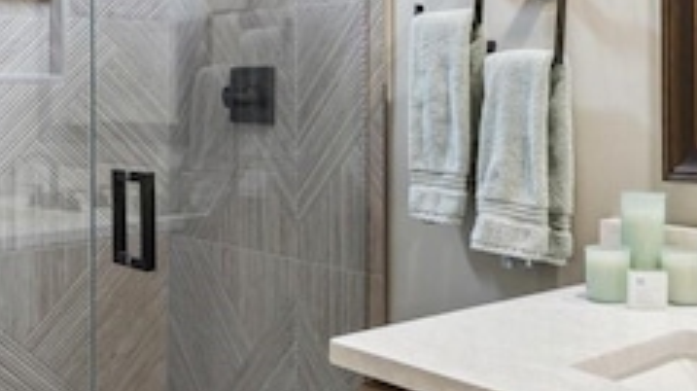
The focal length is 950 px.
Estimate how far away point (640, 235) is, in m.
1.62
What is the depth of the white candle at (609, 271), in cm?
160.5
